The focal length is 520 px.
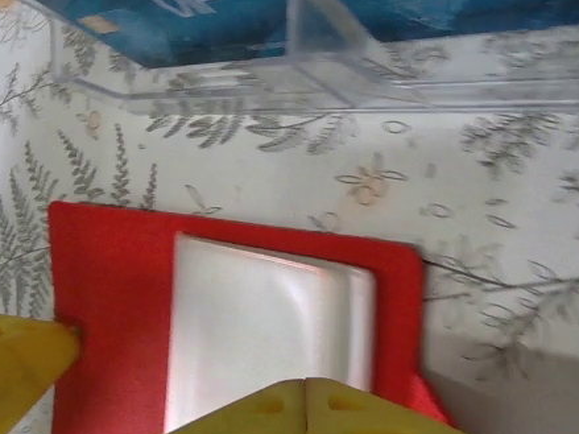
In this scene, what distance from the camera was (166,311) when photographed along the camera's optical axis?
0.578ft

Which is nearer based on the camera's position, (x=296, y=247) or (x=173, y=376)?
(x=296, y=247)

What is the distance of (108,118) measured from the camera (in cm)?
20.2

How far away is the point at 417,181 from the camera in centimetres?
12.3

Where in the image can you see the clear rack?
(271, 91)

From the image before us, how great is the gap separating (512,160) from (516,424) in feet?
0.186

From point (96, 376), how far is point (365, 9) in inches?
6.67

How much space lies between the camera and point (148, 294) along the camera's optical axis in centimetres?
18.2

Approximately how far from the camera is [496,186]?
11.2 centimetres

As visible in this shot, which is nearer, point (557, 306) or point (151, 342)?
point (557, 306)

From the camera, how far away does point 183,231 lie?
171mm

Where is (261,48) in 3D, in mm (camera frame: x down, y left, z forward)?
(-48, 8, 144)

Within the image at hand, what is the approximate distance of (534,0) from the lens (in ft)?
0.314

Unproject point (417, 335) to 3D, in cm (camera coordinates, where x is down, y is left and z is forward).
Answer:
(2.8, -3.0, 12.2)

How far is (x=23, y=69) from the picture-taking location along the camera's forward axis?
0.246 m

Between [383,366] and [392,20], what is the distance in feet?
0.268

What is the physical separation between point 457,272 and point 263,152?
6.7cm

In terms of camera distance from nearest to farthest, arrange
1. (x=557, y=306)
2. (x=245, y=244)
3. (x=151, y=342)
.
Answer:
(x=557, y=306), (x=245, y=244), (x=151, y=342)
